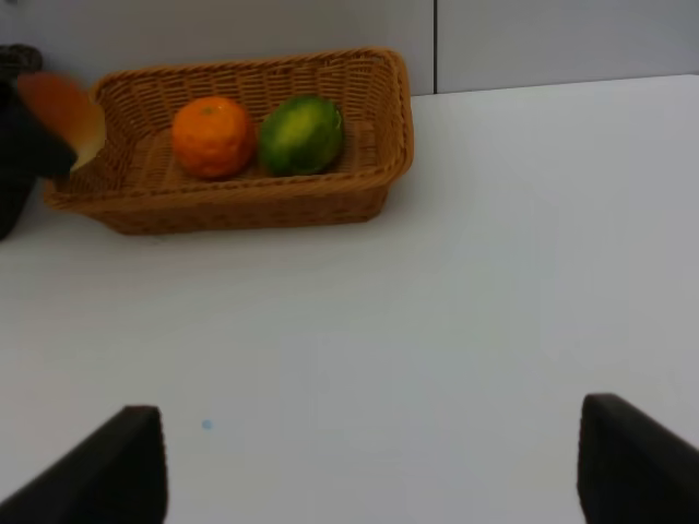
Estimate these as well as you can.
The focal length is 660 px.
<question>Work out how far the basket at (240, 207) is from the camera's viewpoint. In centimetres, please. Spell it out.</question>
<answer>fifty-one centimetres</answer>
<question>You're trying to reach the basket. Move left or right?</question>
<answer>left</answer>
